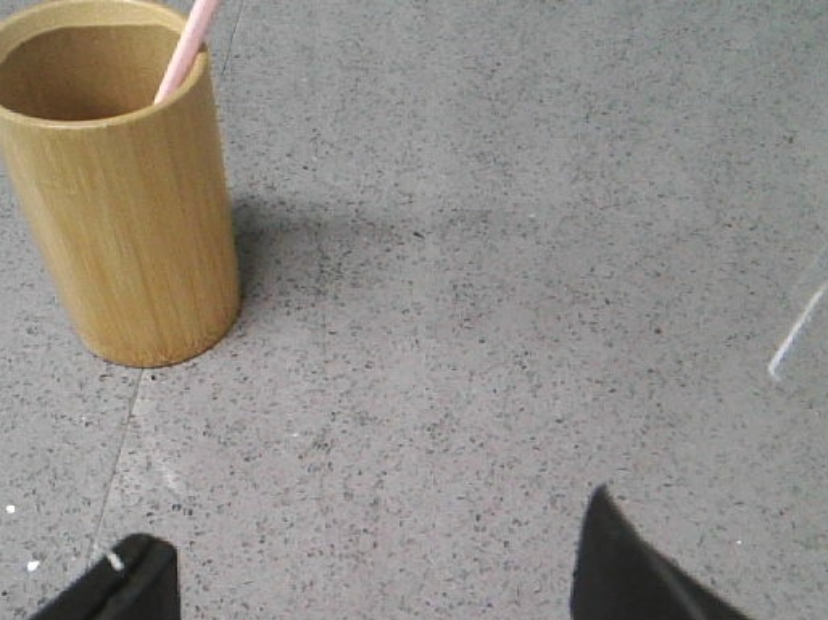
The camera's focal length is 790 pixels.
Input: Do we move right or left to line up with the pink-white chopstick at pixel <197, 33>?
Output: left
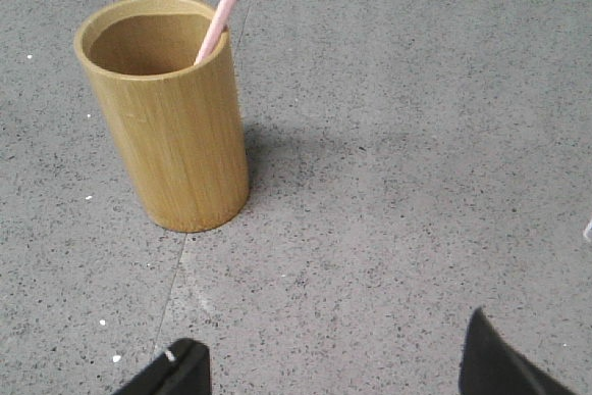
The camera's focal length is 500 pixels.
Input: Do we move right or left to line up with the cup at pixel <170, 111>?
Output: left
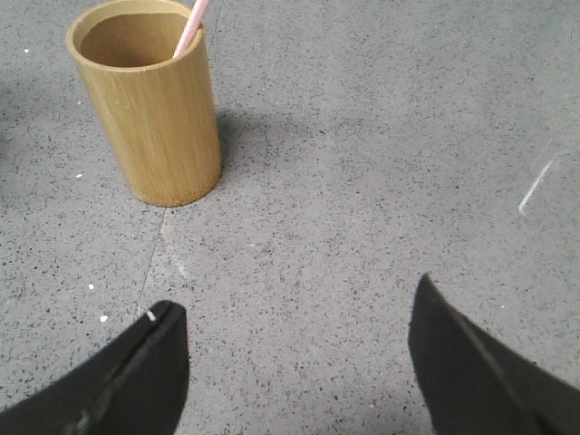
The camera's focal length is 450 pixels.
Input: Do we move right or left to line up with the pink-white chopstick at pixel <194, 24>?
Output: left
